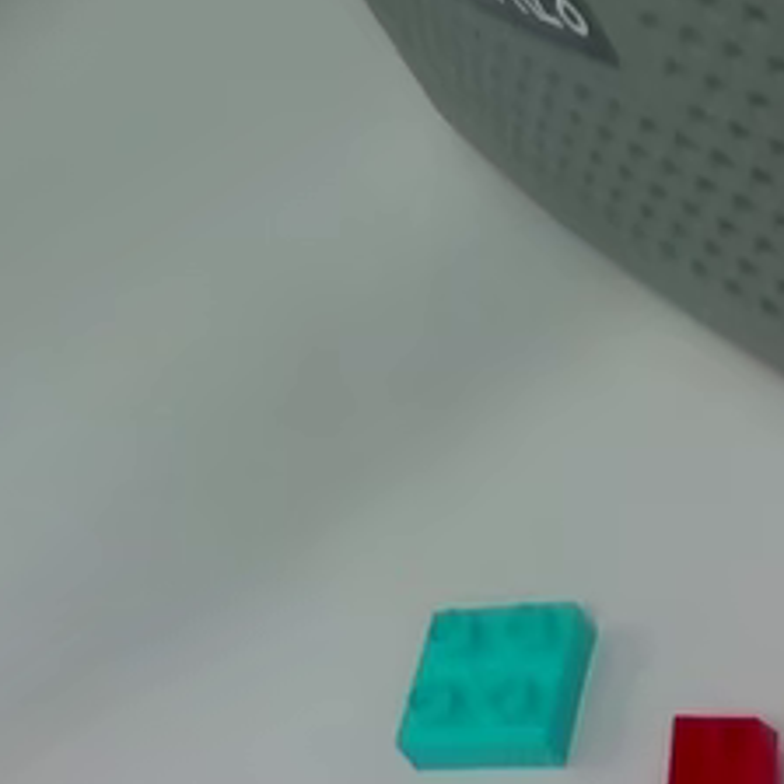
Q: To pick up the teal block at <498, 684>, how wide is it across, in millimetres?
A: The teal block at <498, 684>: about 33 millimetres.
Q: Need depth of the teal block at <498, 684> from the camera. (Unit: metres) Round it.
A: The depth is 0.39 metres.
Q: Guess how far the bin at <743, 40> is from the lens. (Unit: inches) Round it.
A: The bin at <743, 40> sits about 12 inches away.
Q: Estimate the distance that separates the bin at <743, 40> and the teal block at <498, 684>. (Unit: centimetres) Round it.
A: 14 centimetres
